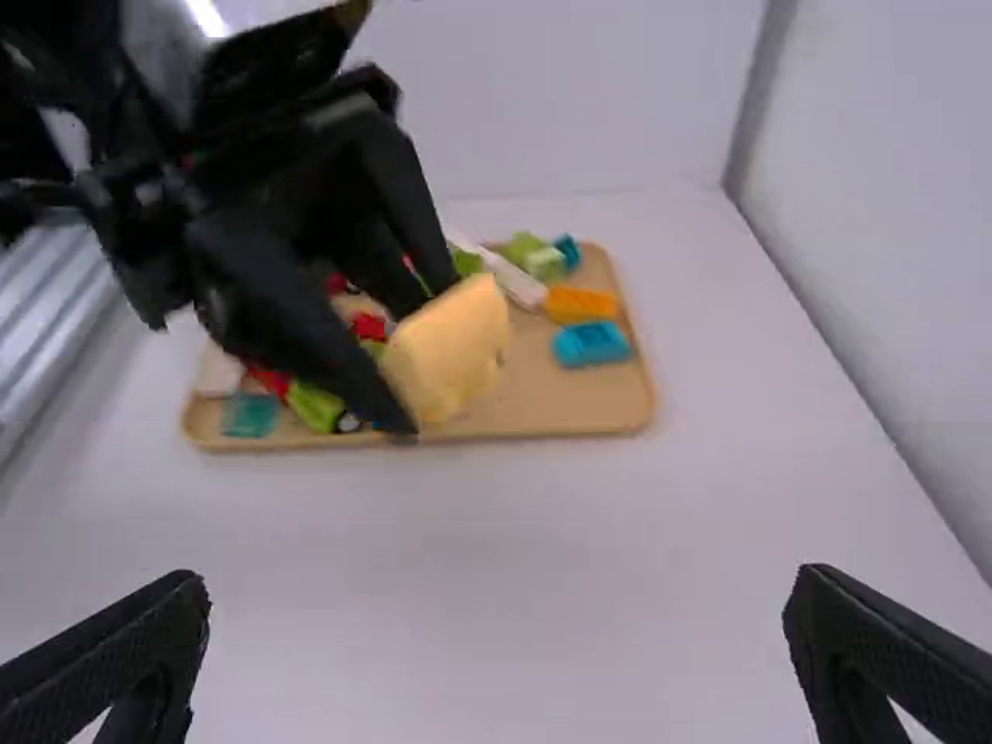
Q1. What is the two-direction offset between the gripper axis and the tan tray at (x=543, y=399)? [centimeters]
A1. Right by 3.5 cm, down by 16.2 cm

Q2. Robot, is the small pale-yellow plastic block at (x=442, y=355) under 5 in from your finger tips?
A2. Yes

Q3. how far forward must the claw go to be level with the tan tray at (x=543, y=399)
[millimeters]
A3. 376 mm

